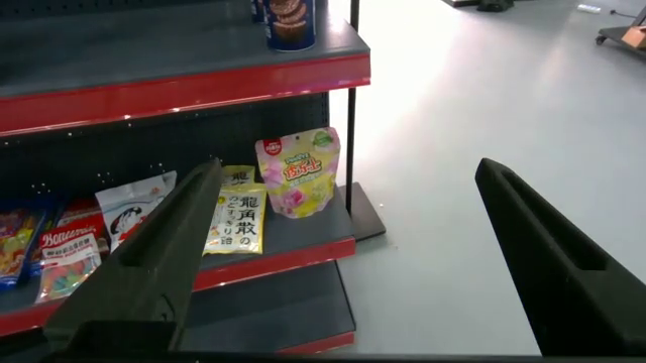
> What distance separates the spot at (415, 175) from the snack bags at pixel (298, 171) (meters)? Leave out the unit.
0.96
> The spot at (415, 175) — depth (meters)? Leave out the unit.
1.52
> From the spot at (548, 120), how far is the spot at (374, 171) (meters)? Leave out the unit.
1.09
> Taking depth into account, what's the distance between the spot at (604, 51) and the spot at (226, 142) (meters)? Leave out the unit.
2.87
> Which is further into the scene, the spot at (374, 171) or the snack bags at pixel (298, 171)?
spot at (374, 171)
> Between the spot at (226, 142) and the spot at (299, 275), which is further from where the shot was taken?
spot at (299, 275)
> Tell me if the spot at (548, 120) is beyond 3m from the camera. Reply YES or NO.
NO
> how far the spot at (500, 56) from the spot at (299, 275)
Answer in meters. Leave out the unit.
2.13
